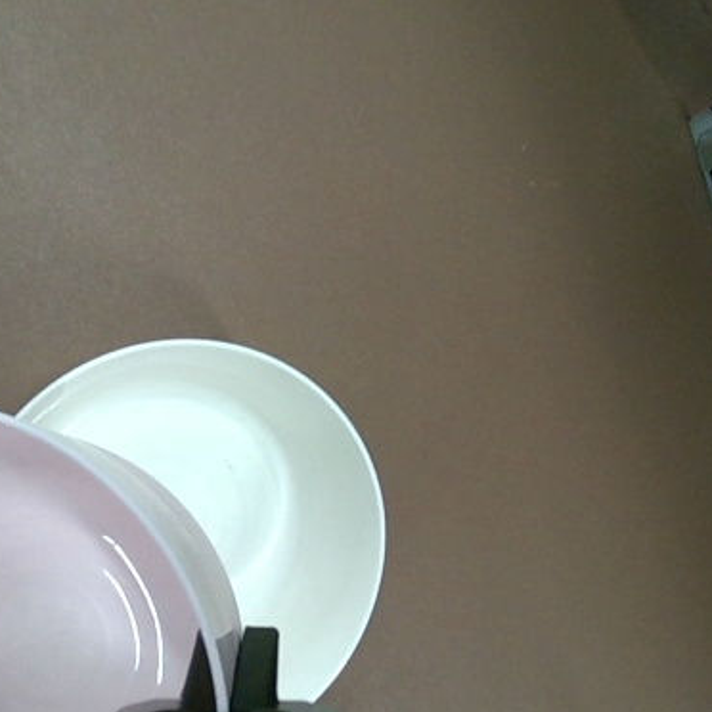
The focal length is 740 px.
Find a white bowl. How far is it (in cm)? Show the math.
Location: (249, 445)
Edge pixels: (121, 350), (370, 615)
Size in the image = sqrt((370 - 121)^2 + (615 - 350)^2) = 364 px
True size ≈ 10.9 cm
Distance from the camera = focal length * true size / size in the image = 740 * 10.9 / 364 = 22.2 cm
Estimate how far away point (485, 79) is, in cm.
28.3
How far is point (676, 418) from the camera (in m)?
0.33
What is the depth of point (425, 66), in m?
0.27
